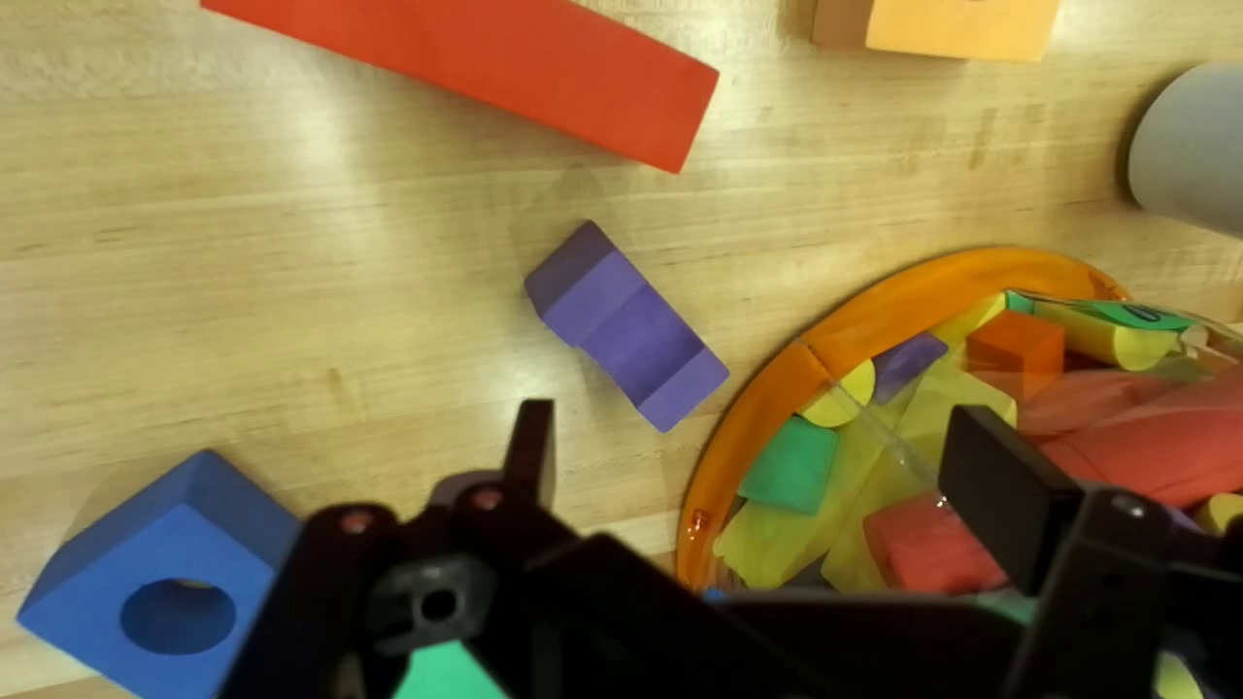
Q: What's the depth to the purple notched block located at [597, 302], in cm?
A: approximately 25.7 cm
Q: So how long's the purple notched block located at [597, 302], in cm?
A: approximately 8.4 cm
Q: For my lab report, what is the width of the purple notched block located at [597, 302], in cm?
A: approximately 3.5 cm
